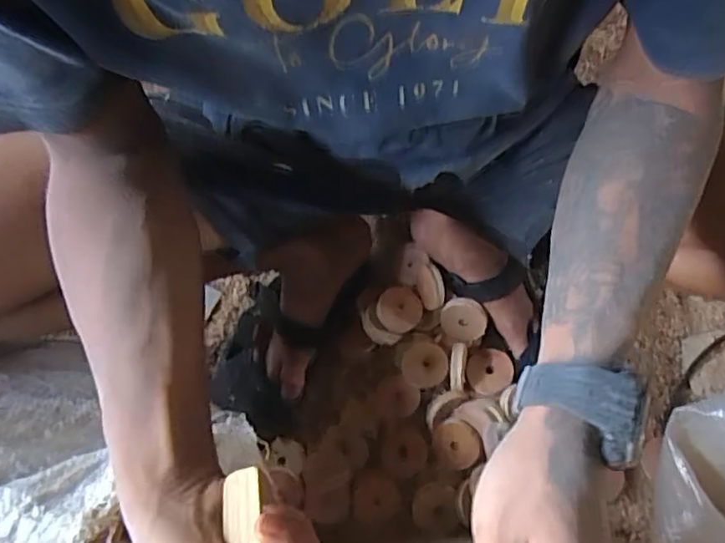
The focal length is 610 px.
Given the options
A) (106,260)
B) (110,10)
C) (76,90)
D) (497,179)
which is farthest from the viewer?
(497,179)

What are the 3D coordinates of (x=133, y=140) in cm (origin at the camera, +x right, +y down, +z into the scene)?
(-14.2, -8.1, 38.7)

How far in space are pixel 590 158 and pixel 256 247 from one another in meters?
0.294

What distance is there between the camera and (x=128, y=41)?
1.013ft

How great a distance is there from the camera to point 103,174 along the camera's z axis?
0.372 metres

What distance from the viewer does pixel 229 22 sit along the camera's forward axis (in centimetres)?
30.4

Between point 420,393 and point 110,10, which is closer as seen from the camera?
point 110,10

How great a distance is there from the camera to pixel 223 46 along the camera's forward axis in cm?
33.0

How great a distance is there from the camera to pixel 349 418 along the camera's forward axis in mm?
689

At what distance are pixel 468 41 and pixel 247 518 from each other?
27.6 centimetres

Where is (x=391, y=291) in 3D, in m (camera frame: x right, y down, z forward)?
(0.035, 0.023, 0.711)

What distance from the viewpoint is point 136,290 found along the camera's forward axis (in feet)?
1.191

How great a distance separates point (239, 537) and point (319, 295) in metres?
0.374

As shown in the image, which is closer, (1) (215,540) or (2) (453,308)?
(1) (215,540)

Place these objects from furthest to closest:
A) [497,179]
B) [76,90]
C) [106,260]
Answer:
[497,179] > [106,260] > [76,90]

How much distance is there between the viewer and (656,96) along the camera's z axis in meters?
0.337

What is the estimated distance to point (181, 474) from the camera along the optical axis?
33.1 centimetres

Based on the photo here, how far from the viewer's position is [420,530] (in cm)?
62.8

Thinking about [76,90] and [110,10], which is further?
[76,90]

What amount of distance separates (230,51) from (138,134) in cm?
9.5

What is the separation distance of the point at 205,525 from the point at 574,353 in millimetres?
206

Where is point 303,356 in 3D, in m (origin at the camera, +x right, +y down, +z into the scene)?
(-0.065, 0.095, 0.687)

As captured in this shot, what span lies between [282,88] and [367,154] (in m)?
0.109
